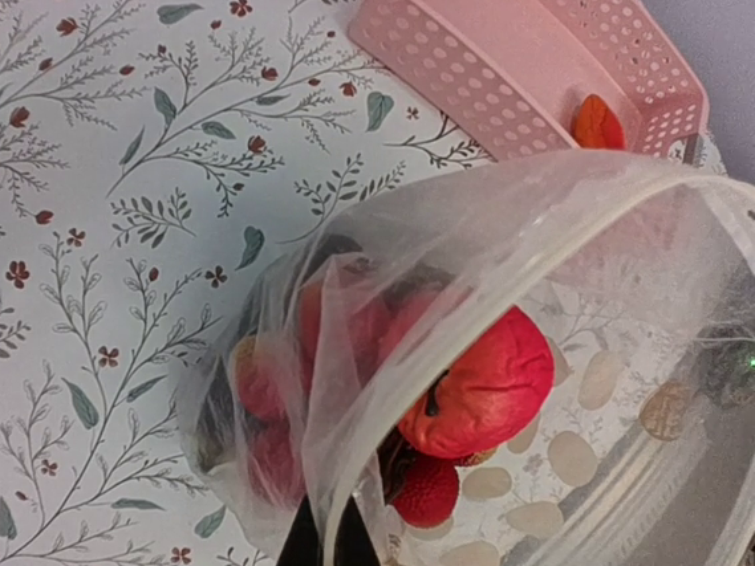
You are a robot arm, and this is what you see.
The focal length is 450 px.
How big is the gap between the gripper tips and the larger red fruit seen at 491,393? 67 millimetres
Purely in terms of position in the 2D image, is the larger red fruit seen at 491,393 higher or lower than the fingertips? higher
